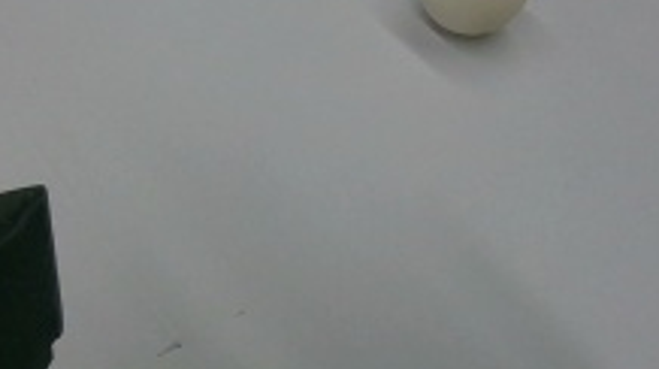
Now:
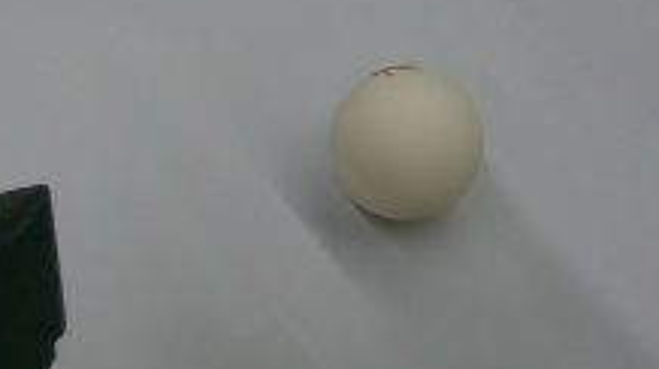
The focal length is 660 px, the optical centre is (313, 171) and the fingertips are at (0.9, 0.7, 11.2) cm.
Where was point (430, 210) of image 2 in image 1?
[491, 25]
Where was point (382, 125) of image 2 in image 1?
out of view
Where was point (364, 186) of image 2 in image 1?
[445, 0]
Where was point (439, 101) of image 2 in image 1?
out of view
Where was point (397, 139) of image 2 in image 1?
out of view
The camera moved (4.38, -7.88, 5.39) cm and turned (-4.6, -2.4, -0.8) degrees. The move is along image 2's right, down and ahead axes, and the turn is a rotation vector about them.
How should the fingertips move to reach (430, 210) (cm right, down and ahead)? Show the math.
Match in image 1: (491, 25)
Lens distortion: small
Without the rotation = (491, 25) rotated by (4.6, 2.4, 0.8) degrees = (528, -31)
Disparity in y = -31 - 210 = -241 px
Pixels from centre = -31 - 171 = -202 px
Depth = (focal length * move down - pixels from centre * move ahead) / disparity = (660 * (-7.88) - (-202) * 5.39) / (-241) = (-5200.8 - (-1088.78)) / (-241) = -4112.02 / (-241) = 17.1 cm
Right of the camera = (x - centre x) * depth / focal length = (430 - 313) * 17.1 / 660 = 3.0 cm
Down from the camera = (y - centre y) * depth / focal length = (210 - 171) * 17.1 / 660 = 1.0 cm
From the fingertips = (right, down, depth) - fingertips = (3.0, 1.0, 17.1) - (0.9, 0.7, 11.2) = (2.1, 0.3, 5.9) cm
If I closed now, would that point be between the fingertips? no
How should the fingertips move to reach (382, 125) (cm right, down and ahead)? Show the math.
Match in image 1: out of view, so can't triangulate
Estimated depth: about 15.7 cm
Right of the camera = (x - centre x) * depth / focal length = (382 - 313) * 15.7 / 660 = 1.6 cm
Down from the camera = (y - centre y) * depth / focal length = (125 - 171) * 15.7 / 660 = -1.1 cm
From the fingertips = (right, down, depth) - fingertips = (1.6, -1.1, 15.7) - (0.9, 0.7, 11.2) = (0.7, -1.8, 4.5) cm
If I closed now, would that point be between the fingertips? no
